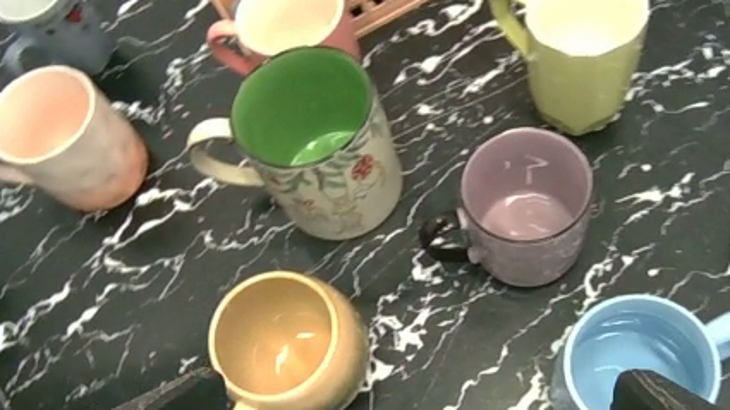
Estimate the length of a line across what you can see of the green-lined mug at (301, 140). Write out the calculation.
Real span ~ 14.3 cm
Edges: (243, 80), (380, 222)
Span in the image = sqrt((380 - 243)**2 + (222 - 80)**2) = 197 px
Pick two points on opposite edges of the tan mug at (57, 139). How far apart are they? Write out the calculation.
Real span ~ 9.6 cm
Edges: (41, 190), (80, 72)
Span in the image = sqrt((80 - 41)**2 + (190 - 72)**2) = 124 px
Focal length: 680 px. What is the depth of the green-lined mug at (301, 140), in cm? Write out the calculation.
Distance = focal length * real span / span in the image = 680 * 14.3 / 197 = 49.4 cm
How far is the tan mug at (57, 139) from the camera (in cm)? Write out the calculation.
Distance = focal length * real span / span in the image = 680 * 9.6 / 124 = 52.6 cm
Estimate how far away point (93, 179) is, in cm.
53.7
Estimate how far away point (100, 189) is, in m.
0.549
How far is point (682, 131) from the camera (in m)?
0.545
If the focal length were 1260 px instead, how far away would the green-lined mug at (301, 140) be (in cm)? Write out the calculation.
Distance = focal length * real span / span in the image = 1260 * 14.3 / 197 = 91.5 cm
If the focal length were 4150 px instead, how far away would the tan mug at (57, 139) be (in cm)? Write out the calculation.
Distance = focal length * real span / span in the image = 4150 * 9.6 / 124 = 321.3 cm
